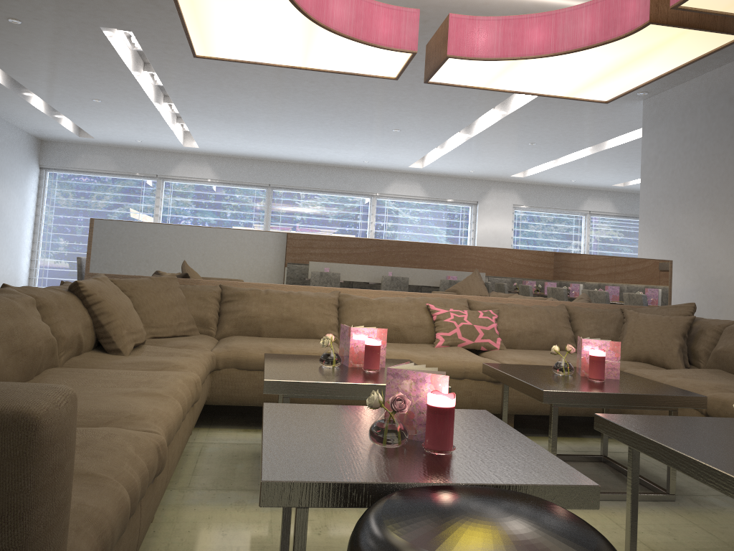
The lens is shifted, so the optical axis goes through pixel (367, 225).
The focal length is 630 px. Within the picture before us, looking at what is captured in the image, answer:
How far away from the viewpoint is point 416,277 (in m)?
4.03

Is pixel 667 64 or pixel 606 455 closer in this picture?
pixel 606 455

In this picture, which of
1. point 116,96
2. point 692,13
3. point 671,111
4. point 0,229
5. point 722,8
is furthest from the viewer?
point 0,229

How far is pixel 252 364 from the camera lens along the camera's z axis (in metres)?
3.01

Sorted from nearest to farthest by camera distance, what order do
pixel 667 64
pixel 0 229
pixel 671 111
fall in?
pixel 667 64 < pixel 671 111 < pixel 0 229

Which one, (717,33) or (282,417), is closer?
(282,417)

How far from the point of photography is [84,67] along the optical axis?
19.1ft

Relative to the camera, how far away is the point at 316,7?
2.83m

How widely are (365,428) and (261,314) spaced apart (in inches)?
80.0

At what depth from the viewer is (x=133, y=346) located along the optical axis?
2733mm

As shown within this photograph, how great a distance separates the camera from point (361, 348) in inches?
101

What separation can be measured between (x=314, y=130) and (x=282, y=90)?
174 centimetres

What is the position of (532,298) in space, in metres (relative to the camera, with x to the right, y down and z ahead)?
(1.08, 0.48, 4.14)

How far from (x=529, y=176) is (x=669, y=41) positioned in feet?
24.7

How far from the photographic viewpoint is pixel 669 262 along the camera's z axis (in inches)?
170

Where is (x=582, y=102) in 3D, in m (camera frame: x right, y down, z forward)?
(2.02, -1.15, 5.94)

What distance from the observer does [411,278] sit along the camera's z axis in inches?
159

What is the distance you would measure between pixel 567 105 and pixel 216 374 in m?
4.43

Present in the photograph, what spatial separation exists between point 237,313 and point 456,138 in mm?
5425

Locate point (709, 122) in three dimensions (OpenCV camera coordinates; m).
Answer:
(2.61, -0.79, 4.83)

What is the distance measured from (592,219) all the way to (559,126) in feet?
16.4

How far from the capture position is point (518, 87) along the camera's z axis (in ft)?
12.0

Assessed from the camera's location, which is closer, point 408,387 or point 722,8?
point 408,387
